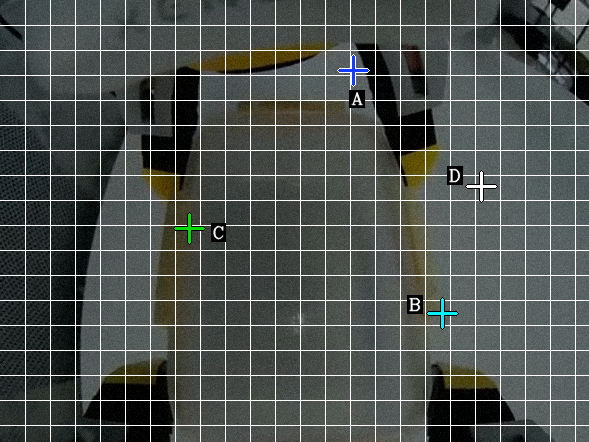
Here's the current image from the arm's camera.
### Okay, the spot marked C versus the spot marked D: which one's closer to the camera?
the spot marked C

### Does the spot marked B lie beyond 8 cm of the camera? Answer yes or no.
yes

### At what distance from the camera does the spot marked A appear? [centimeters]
about 28.7 cm

